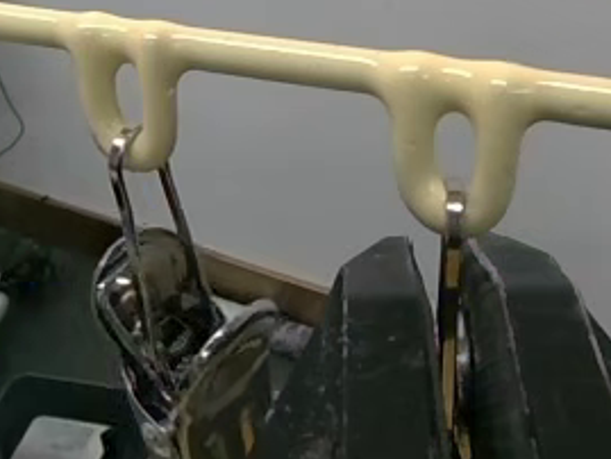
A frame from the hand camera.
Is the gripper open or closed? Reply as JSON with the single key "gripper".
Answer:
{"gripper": "closed"}
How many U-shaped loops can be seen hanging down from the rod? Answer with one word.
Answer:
Two
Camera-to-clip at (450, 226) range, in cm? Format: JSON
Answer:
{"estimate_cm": 10.8}
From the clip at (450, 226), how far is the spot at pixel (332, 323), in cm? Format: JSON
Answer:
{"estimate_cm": 3.2}
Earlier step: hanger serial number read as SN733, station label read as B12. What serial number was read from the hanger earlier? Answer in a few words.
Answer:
SN733
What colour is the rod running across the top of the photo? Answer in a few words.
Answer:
Pale cream yellow
